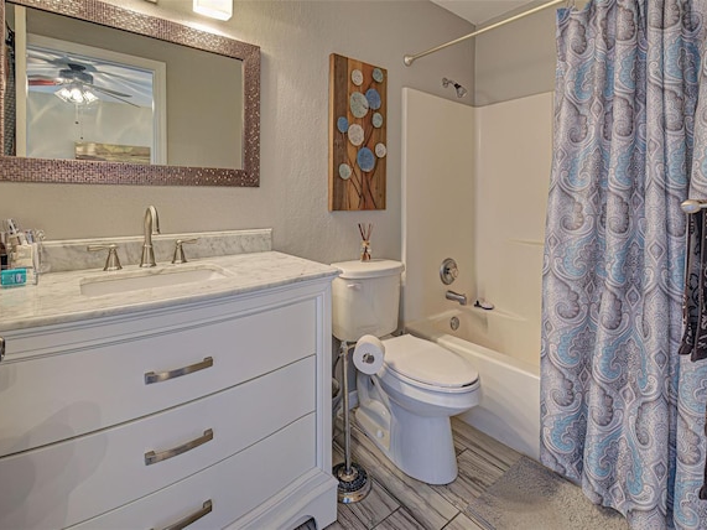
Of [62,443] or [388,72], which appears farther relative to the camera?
[388,72]

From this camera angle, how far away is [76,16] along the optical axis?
1.26 meters

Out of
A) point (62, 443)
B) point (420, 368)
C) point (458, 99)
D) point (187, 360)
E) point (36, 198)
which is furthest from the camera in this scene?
point (458, 99)

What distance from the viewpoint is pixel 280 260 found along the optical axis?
154cm

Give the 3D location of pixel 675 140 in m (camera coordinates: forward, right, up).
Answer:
(1.33, 1.07, 0.41)

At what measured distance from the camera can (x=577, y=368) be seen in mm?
1591

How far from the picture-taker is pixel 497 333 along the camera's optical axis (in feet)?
8.52

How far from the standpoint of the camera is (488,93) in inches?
109

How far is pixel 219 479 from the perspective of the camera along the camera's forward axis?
1121 millimetres

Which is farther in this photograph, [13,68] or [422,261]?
[422,261]

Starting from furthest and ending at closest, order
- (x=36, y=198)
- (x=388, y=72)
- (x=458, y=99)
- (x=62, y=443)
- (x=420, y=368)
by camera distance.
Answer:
(x=458, y=99) → (x=388, y=72) → (x=420, y=368) → (x=36, y=198) → (x=62, y=443)

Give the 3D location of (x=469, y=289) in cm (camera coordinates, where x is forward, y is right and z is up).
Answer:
(283, 83, -17)

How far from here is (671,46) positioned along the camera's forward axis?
4.43ft

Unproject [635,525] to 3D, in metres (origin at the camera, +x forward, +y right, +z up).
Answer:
(1.39, 0.97, -0.90)

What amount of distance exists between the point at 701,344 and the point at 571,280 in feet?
1.56

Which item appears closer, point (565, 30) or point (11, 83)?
point (11, 83)

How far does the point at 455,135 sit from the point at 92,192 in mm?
2120

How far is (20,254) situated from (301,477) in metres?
1.13

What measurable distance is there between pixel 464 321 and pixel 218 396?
1928 millimetres

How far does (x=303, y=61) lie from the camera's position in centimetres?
185

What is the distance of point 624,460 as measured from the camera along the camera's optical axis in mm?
1437

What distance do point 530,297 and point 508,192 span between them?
0.71 metres

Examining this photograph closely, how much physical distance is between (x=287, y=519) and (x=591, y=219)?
153 centimetres
